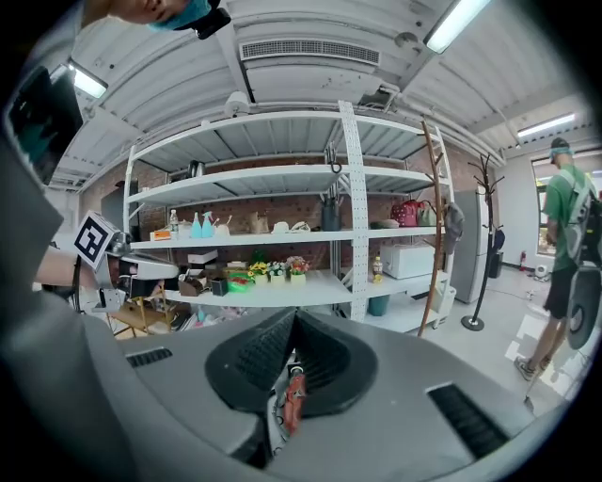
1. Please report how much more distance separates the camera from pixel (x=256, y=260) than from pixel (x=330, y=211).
approximately 35.1 cm
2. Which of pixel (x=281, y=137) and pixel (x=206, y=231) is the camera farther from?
pixel (x=281, y=137)
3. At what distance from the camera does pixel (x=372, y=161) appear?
approximately 141.3 cm
